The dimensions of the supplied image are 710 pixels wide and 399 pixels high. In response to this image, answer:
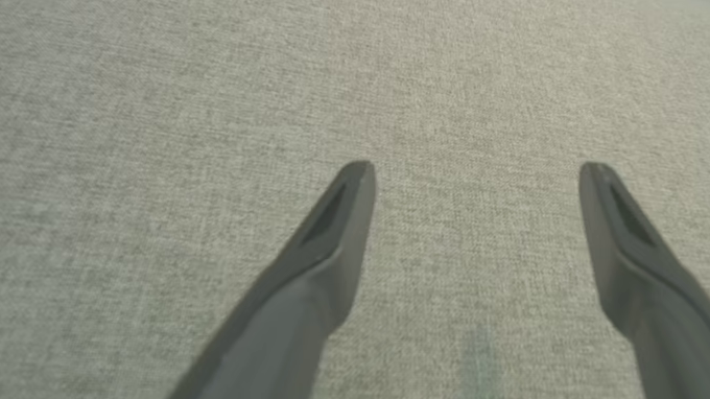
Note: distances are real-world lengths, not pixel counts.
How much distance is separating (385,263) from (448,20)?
5.00 inches

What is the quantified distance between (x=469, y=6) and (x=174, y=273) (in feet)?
0.56

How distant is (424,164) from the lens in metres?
0.16

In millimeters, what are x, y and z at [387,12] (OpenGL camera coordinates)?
(14, 79, -210)

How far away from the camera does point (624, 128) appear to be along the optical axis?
0.19 meters

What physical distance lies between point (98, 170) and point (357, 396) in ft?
0.28

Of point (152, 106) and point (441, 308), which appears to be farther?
point (152, 106)

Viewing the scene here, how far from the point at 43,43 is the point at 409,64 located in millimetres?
115

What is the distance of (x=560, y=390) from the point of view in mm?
127

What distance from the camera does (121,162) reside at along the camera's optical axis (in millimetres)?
145

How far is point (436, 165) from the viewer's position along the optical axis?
163 mm

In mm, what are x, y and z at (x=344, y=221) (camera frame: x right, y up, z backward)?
(-2, -4, -94)

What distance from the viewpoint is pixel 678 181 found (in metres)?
0.18

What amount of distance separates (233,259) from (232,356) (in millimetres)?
62

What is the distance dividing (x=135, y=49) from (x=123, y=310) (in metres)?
0.09

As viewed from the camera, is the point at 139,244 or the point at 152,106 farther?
the point at 152,106

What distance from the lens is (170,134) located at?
6.02 inches

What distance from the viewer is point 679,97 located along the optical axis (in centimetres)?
21.8

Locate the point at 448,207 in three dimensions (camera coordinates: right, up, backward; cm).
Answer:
(2.9, -0.3, -15.4)

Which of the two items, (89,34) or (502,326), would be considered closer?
(502,326)

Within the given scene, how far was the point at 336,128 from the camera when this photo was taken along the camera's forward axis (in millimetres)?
165
